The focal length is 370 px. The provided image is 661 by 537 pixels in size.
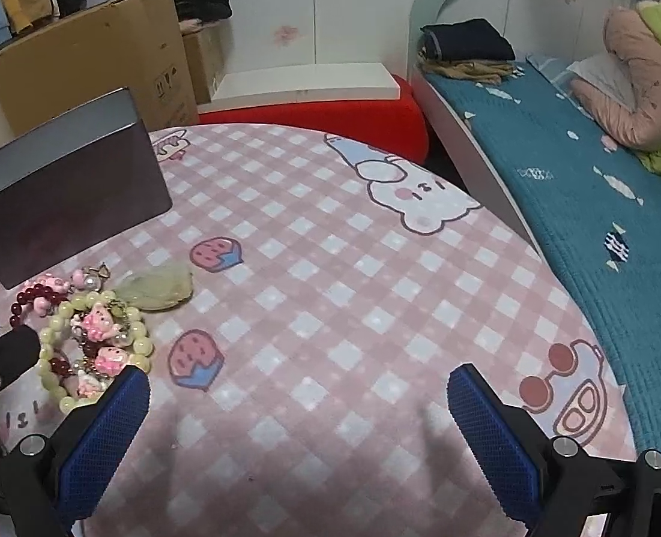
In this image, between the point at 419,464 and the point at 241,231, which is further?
the point at 241,231

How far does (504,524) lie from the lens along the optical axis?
0.353ft

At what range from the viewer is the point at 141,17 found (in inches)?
24.11

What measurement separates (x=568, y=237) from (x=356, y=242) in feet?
1.990

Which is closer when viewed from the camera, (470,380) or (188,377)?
(470,380)

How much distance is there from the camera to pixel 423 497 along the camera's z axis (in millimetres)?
119

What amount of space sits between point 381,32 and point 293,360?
1.470 meters

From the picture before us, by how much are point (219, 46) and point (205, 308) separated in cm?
138.7

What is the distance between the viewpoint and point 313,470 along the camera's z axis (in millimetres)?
128

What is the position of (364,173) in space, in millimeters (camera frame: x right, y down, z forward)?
(24, -66, 252)

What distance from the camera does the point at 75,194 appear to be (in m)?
0.183

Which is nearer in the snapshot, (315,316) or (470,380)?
(470,380)

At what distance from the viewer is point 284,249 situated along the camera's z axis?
206 mm

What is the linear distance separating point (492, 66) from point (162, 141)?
1.235 metres

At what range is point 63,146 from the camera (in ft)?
0.757

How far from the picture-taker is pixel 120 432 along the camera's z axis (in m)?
0.084

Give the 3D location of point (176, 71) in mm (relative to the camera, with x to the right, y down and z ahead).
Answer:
(-409, -538, 840)

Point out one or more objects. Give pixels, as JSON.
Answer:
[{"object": "bed", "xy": [660, 235]}]
